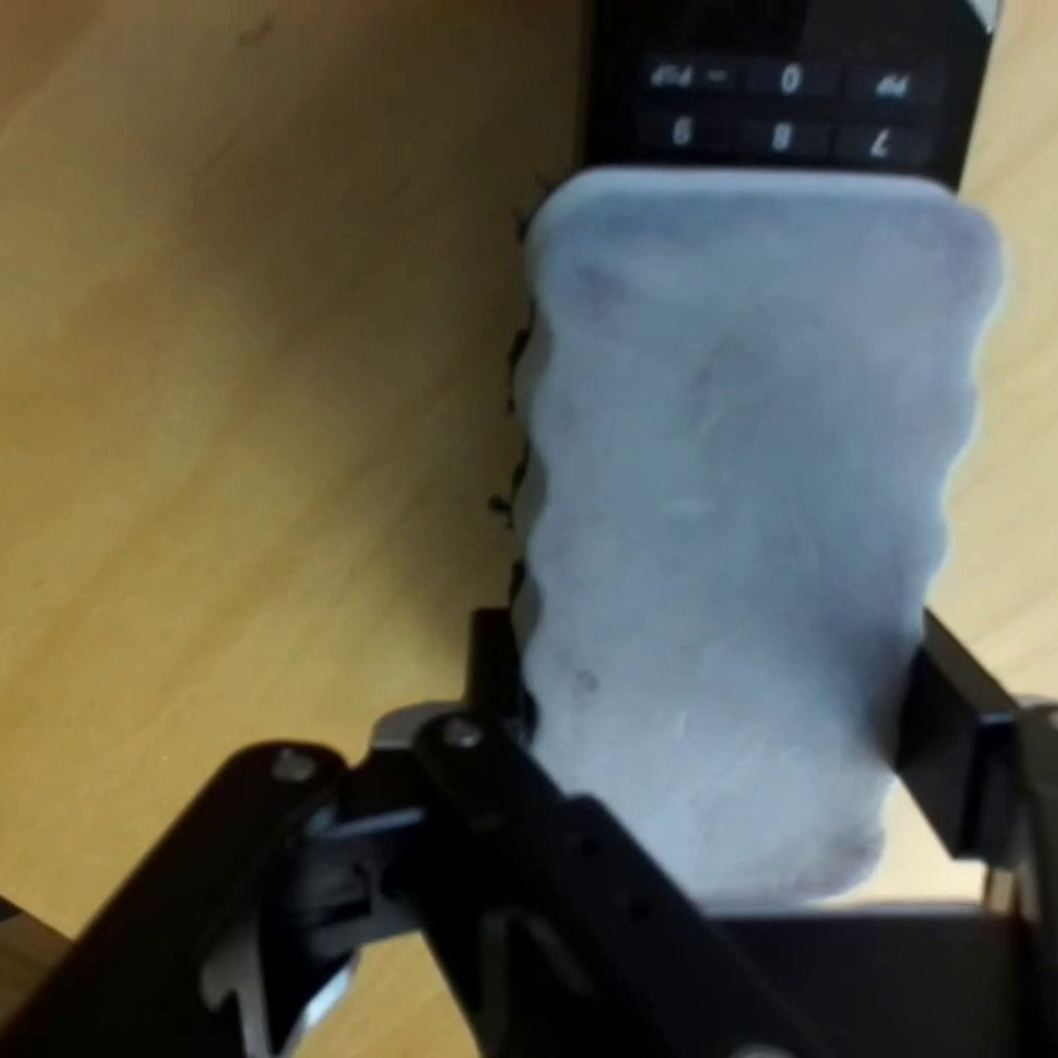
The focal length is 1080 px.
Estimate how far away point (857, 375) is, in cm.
13.4
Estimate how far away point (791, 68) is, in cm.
13.4
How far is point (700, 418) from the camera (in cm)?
13.4
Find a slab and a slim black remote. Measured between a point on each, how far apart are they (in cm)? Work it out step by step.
Slab: at (742, 516), depth ≈ 13.9 cm
Slim black remote: at (791, 102), depth ≈ 13.6 cm
Offset across the image ≈ 5.2 cm
Depth offset = 13.9 - 13.6 = 0.3 cm
Total distance = √(offset across the image² + depth offset²) = √(5.2² + 0.3²) = 5.2 cm
